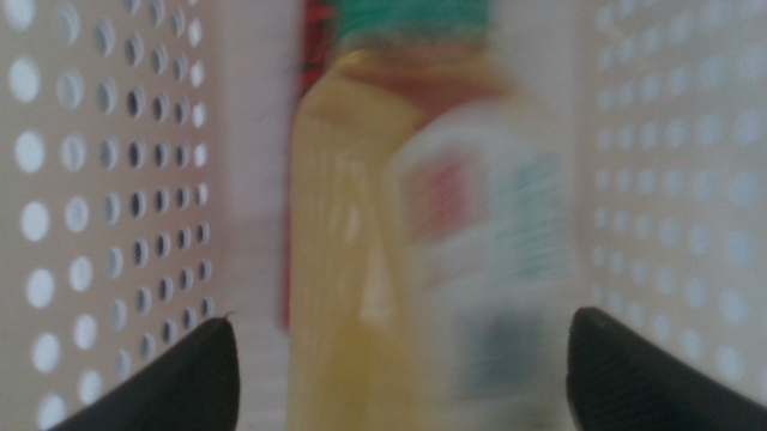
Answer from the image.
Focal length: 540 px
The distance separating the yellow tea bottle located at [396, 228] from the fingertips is 35 millimeters.
